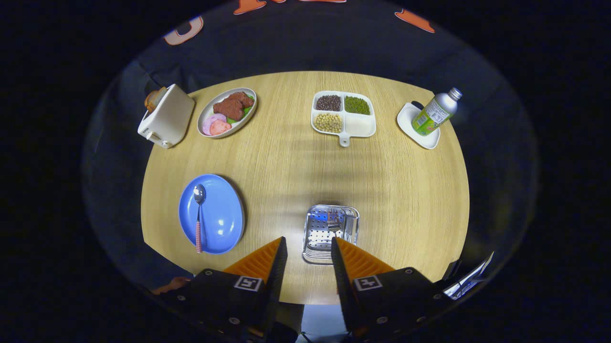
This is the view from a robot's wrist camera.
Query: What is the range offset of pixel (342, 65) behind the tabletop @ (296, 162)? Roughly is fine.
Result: Around 0.09 m
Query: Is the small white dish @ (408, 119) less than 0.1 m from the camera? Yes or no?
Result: No
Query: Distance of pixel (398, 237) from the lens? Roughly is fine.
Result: Around 0.27 m
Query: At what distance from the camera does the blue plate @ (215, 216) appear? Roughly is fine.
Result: Around 0.31 m
